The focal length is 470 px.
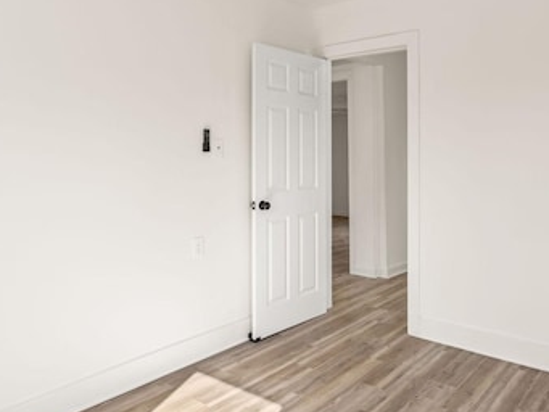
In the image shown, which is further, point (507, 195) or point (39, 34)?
point (507, 195)

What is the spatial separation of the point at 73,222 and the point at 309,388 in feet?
5.39

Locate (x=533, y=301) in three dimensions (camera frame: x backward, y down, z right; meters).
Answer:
(-2.99, 0.62, 1.69)

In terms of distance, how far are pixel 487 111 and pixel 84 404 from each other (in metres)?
3.06

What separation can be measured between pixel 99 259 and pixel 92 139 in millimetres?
684

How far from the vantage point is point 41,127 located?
8.31 feet

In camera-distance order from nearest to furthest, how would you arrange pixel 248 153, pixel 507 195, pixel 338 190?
pixel 507 195, pixel 248 153, pixel 338 190

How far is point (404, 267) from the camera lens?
5.48m

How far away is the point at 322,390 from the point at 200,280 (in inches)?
43.2

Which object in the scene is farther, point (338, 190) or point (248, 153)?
point (338, 190)

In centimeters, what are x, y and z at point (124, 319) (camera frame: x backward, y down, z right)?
(-294, 67, -88)

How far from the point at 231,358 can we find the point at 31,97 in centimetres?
204

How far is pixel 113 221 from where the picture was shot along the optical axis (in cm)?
285

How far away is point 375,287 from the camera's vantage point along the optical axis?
491 centimetres

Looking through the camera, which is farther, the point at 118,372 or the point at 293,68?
the point at 293,68

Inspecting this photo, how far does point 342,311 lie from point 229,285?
121 centimetres

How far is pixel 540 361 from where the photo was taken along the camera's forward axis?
297 centimetres

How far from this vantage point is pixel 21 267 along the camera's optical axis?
251 centimetres

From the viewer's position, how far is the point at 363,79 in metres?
5.21

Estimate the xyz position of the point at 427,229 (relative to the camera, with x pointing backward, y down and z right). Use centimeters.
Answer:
(-345, 17, 115)

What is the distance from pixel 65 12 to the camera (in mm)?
2578

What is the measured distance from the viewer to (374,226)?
526cm

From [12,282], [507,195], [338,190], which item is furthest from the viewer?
[338,190]
